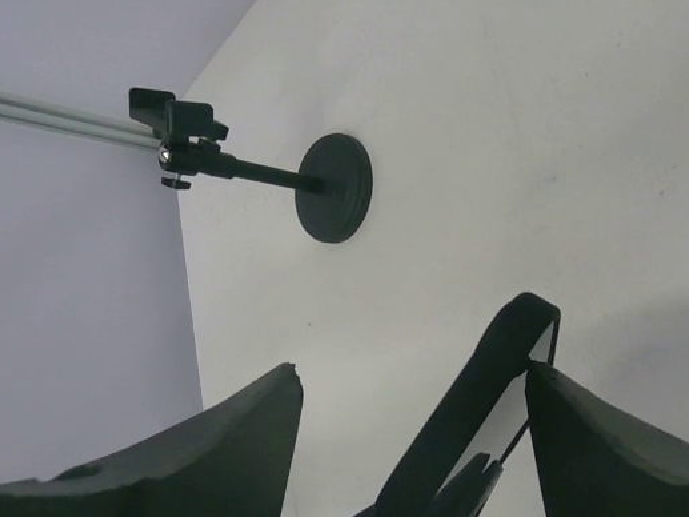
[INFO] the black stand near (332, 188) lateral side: left
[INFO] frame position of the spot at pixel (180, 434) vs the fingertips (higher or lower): lower
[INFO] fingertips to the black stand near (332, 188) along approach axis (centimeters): 34.6
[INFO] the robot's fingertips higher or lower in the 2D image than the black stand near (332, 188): lower
